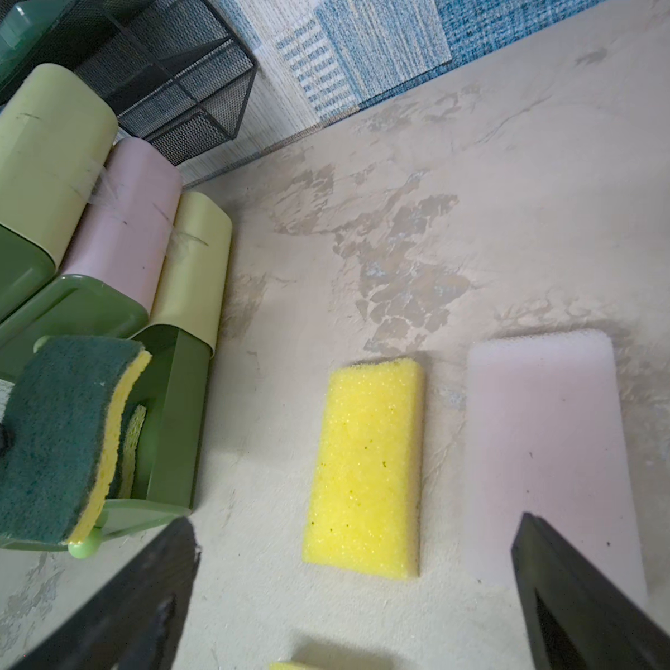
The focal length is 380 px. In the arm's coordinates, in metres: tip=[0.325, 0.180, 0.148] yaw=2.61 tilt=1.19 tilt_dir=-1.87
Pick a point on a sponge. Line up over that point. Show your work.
Sponge: pixel (360, 534)
Spot straight below the gripper: (492, 596)
Gap right in the image ≈ -0.064 m
Gap up in the image ≈ 0.027 m
Image right, in the arm's axes = (cos(yaw), sin(yaw)) = (cos(2.61), sin(2.61)) = (-0.862, 0.507)
Image up, in the arm's axes = (-sin(yaw), cos(yaw)) = (-0.507, -0.862)
Move = gap right × image right + gap up × image up = -0.064 × (-0.862, 0.507) + 0.027 × (-0.507, -0.862) = (0.041, -0.056) m
Target = tip + move = (0.325, 0.180) + (0.041, -0.056) = (0.366, 0.124) m
Distance to move = √(0.041² + (-0.056)²) = 0.069 m
Lined up before the move (within 0.02 m)? 0.069 ≥ 0.02, so no
